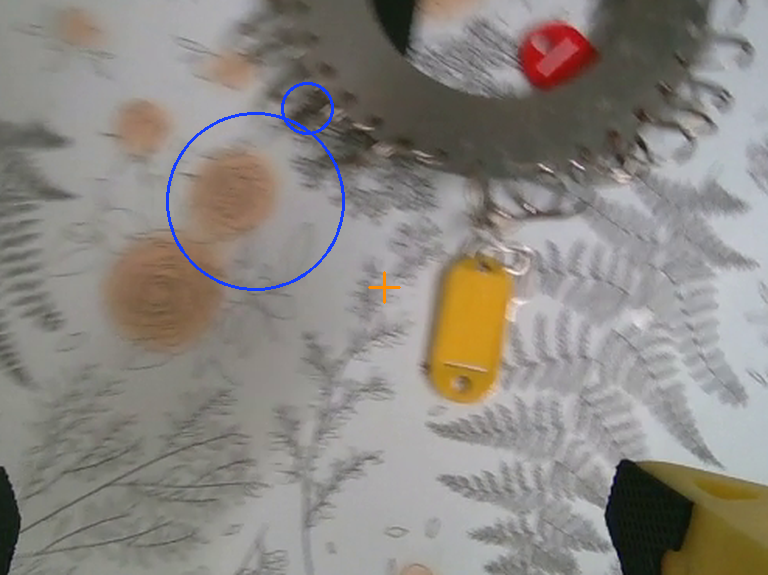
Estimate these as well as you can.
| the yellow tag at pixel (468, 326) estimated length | 5.0 cm. |
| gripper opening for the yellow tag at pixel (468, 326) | 2.4 cm. |
